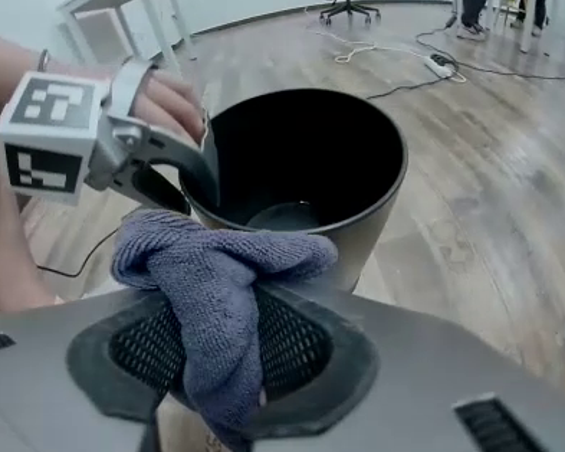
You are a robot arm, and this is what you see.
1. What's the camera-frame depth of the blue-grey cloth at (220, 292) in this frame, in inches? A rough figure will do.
~3 in
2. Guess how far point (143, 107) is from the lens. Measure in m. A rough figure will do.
~0.12 m
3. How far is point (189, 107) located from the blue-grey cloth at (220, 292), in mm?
~159 mm
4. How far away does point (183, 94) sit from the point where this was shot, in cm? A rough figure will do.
~16 cm
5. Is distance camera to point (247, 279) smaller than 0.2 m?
yes
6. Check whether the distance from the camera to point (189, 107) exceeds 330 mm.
no
